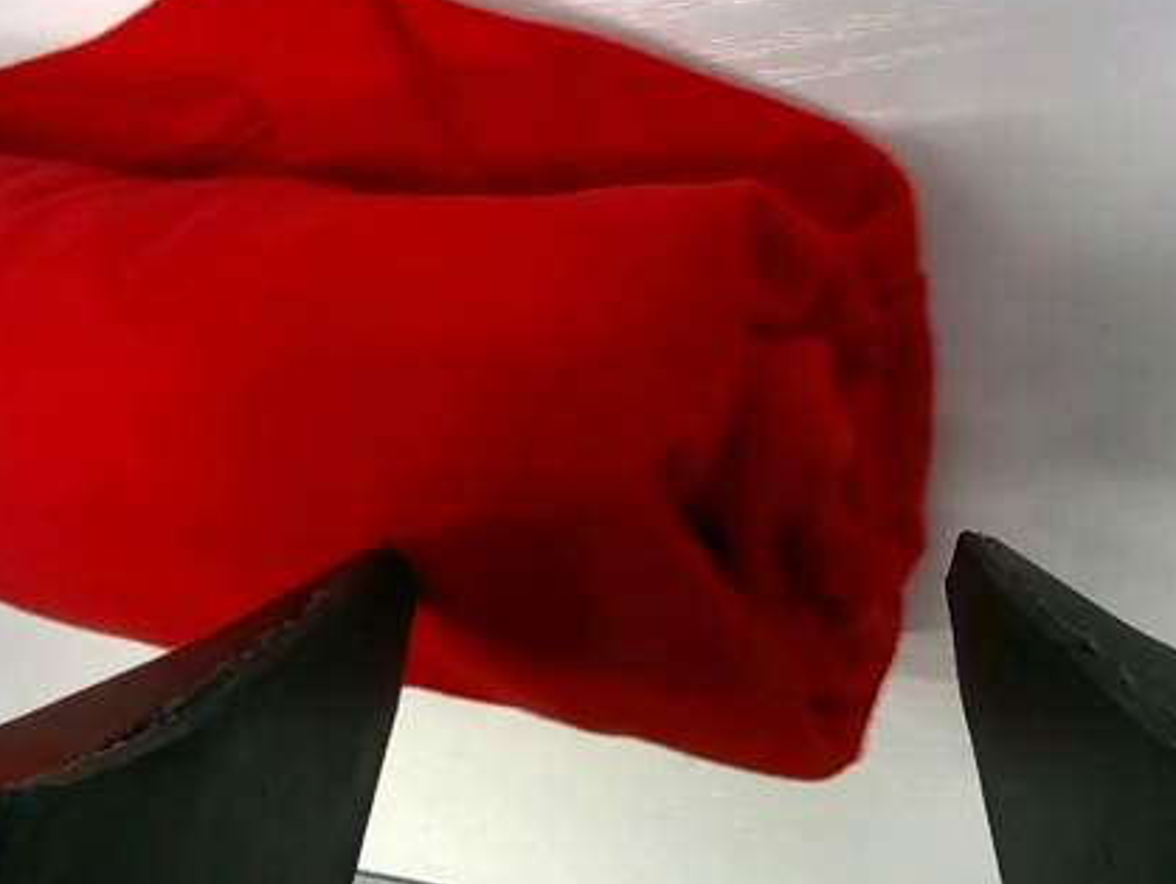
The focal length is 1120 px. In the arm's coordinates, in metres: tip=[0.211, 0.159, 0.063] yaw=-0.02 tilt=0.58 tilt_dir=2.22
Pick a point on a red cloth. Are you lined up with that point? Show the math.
Red cloth: at (333, 260)
Where the gripper would land: (678, 565)
Gap right in the picture: about -0.042 m
Gap up in the picture: about 0.040 m
Picture right, in the arm's axes = (cos(yaw), sin(yaw)) = (cos(-0.02), sin(-0.02)) = (1.000, -0.020)
Picture up, in the arm's axes = (-sin(yaw), cos(yaw)) = (0.020, 1.000)
Move = gap right * picture right + gap up * picture up = -0.042 * (1.000, -0.020) + 0.040 * (0.020, 1.000) = (-0.041, 0.041) m
Target = tip + move = (0.211, 0.159) + (-0.041, 0.041) = (0.170, 0.200) m
Length of the move = sqrt((-0.041)^2 + 0.041^2) = 0.058 m
Lined up (within 0.02 m)? 0.058 >= 0.02, so no
